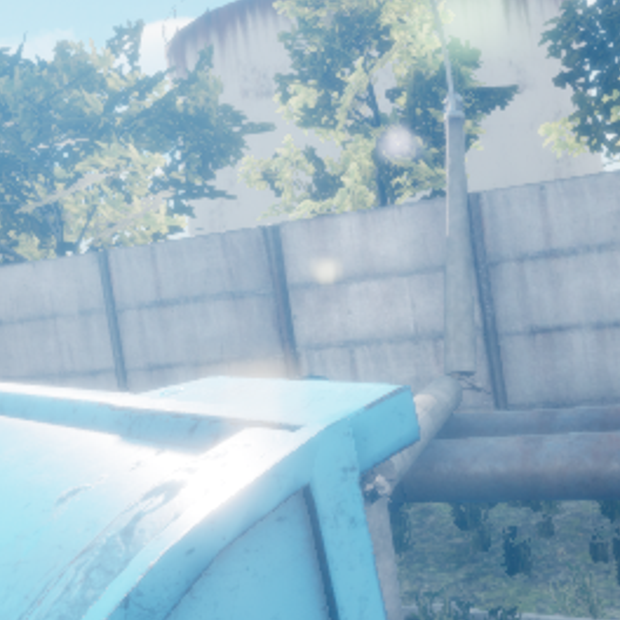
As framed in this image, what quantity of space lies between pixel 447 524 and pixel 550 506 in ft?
3.87

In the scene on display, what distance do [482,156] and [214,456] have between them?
252 feet

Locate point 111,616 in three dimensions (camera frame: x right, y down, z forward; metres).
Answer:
(-0.43, 0.65, 1.78)

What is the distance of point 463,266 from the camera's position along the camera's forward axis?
9055 mm

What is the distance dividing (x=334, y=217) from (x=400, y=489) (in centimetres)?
435

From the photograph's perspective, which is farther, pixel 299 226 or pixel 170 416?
pixel 299 226

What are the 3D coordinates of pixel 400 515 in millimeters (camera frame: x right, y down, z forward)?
(1055, 2257, 8809)

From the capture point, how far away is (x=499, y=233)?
9649 mm

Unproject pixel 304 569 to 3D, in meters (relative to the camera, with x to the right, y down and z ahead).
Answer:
(-0.01, 0.70, 2.19)

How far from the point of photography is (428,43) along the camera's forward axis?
15.9 metres

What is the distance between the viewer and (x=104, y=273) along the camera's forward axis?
1190 cm

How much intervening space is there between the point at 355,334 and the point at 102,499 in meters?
8.16

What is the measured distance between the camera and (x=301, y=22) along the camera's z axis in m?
17.6

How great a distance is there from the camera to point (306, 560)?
220cm

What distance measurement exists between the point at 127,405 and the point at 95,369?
9.65 meters

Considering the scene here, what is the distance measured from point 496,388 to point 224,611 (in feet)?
27.3

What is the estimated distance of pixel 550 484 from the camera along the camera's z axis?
22.5 ft

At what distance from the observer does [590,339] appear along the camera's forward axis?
9402 mm

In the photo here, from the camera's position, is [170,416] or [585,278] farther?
[585,278]

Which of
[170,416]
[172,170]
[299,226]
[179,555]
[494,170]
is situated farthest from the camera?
[494,170]

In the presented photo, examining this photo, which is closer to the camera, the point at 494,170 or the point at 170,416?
the point at 170,416

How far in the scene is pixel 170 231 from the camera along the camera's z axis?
17.0 m

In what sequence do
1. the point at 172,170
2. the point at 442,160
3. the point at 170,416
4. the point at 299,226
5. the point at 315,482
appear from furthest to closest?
the point at 172,170 → the point at 442,160 → the point at 299,226 → the point at 170,416 → the point at 315,482
